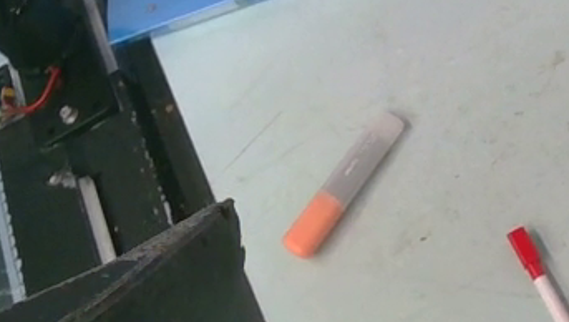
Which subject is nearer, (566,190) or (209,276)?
(209,276)

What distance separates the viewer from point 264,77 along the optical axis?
0.585 metres

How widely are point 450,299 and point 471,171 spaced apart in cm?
8.9

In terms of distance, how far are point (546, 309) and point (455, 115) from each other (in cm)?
15.4

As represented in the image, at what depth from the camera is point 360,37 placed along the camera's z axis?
564 mm

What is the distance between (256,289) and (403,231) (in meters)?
0.108

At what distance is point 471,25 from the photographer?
20.78 inches

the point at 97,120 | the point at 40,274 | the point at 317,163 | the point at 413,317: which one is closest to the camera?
the point at 413,317

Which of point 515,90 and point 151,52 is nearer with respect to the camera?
point 515,90

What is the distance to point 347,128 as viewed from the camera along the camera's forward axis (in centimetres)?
53.3

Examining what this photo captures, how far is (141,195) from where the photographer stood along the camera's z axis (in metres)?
0.578

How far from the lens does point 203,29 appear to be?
2.081 feet

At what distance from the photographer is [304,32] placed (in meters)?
0.588

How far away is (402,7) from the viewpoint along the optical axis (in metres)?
0.561

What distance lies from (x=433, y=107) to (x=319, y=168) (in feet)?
0.309

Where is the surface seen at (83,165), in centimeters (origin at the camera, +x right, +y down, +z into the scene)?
(-15.2, 0.3, 61.2)

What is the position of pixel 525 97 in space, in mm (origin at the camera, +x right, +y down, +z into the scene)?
(169, -45, 484)

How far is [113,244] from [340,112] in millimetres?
192

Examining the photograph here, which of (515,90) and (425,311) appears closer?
(425,311)

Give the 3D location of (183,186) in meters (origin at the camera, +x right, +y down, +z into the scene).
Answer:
(-0.074, 0.019, 0.585)

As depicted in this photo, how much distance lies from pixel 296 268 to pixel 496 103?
0.180 meters

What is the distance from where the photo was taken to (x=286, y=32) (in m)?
0.596

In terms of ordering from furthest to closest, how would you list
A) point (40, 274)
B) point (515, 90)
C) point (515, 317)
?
point (40, 274), point (515, 90), point (515, 317)
